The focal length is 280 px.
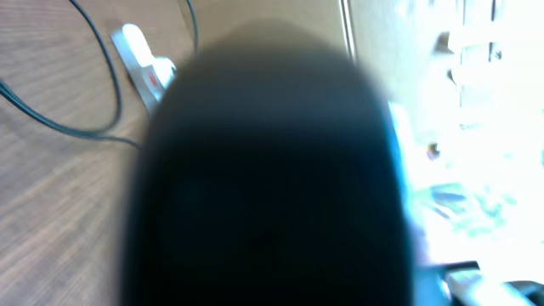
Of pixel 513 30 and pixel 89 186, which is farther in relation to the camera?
pixel 513 30

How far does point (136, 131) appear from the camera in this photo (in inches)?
16.28

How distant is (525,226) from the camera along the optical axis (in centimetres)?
108.1

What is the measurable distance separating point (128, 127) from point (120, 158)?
0.188 ft

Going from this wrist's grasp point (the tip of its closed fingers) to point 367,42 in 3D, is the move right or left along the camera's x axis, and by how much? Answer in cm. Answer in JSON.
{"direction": "right", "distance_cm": 28.1}

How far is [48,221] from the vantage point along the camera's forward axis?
0.815 feet

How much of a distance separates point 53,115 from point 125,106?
0.125m

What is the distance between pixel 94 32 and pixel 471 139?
3.585 ft

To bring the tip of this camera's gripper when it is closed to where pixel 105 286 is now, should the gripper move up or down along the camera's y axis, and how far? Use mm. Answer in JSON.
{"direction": "down", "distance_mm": 107}

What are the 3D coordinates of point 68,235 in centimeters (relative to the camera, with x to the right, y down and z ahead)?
(-19.7, 7.9, 26.3)

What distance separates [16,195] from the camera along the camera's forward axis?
0.228m

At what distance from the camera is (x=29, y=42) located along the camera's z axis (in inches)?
10.83

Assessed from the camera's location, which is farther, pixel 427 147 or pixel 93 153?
pixel 427 147

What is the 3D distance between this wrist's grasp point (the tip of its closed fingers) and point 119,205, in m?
0.311

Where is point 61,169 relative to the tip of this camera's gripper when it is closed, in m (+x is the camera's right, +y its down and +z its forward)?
(-0.210, -0.018, 0.178)

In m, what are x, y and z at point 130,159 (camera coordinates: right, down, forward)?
(-0.197, 0.008, 0.381)

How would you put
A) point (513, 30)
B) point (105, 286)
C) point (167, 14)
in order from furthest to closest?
point (513, 30) → point (167, 14) → point (105, 286)

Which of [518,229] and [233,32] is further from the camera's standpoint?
[518,229]

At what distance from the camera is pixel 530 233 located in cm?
109.4

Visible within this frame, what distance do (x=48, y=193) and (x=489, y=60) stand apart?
108.0cm

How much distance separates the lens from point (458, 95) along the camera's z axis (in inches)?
34.44

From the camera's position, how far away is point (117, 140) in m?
0.365

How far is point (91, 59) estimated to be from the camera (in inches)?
14.05

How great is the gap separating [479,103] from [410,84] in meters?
0.241

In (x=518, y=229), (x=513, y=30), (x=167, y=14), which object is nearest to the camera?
(x=167, y=14)

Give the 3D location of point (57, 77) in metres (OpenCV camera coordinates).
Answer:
(-0.235, -0.083, 0.298)

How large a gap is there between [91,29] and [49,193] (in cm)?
23.8
